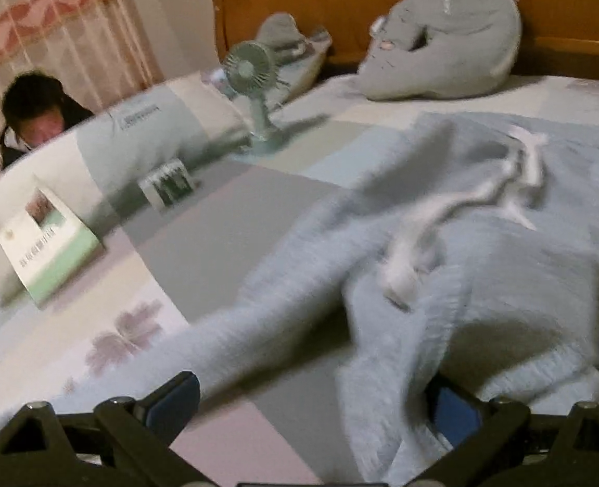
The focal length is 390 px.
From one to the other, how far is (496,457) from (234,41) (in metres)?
1.675

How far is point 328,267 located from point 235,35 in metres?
1.499

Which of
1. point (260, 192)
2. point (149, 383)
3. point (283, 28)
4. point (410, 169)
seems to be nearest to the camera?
point (149, 383)

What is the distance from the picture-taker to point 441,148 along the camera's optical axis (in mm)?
342

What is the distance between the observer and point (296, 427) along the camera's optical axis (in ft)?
0.727

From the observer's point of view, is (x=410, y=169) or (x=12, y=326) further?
(x=12, y=326)

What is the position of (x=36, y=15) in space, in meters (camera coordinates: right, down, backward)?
(-1.560, -1.415, -1.612)

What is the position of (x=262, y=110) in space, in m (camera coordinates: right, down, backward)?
(-0.067, -0.239, -0.667)

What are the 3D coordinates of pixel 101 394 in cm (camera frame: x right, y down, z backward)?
(-17.6, 12.8, -29.0)

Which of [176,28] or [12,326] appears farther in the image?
[176,28]

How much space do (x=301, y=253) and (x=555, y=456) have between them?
23.9cm

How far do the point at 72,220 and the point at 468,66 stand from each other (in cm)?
73.2

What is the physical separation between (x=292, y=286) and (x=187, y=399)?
0.455 feet

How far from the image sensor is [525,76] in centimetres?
59.4

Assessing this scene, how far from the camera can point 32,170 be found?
2.262 feet

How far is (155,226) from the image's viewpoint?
1.989 ft

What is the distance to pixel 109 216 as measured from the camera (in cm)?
68.9

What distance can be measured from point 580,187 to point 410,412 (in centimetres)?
23.5

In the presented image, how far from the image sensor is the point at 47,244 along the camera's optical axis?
612 millimetres

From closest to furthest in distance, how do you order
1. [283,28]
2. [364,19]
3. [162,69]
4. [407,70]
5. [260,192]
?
[260,192], [407,70], [364,19], [283,28], [162,69]

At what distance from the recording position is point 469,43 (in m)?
0.546

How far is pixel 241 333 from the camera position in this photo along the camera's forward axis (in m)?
0.255
